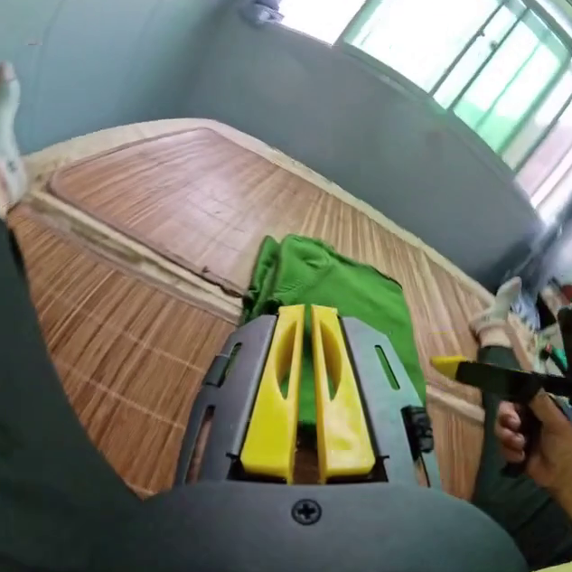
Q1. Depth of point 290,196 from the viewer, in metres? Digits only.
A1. 0.726

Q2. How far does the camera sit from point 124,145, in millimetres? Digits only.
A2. 507

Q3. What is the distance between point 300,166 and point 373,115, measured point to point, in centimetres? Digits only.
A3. 86.8

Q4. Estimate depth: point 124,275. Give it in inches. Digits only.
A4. 11.8

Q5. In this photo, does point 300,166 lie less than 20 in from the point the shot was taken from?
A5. No.

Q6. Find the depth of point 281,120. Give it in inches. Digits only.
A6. 58.4

